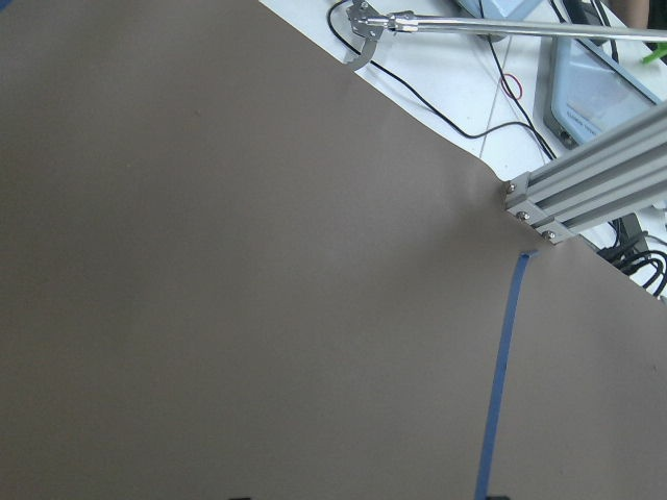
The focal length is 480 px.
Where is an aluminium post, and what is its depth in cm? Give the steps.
Position in the image: (584, 188)
Edge pixels: (581, 146), (617, 217)
Size in pixels = sqrt((617 - 581)^2 + (217 - 146)^2) = 80 px
Physical size: about 6.4 cm
Distance = focal length * physical size / size in pixels = 480 * 6.4 / 80 = 38.4 cm
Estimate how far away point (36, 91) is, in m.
0.265
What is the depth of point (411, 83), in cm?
58.2
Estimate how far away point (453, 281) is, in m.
0.370
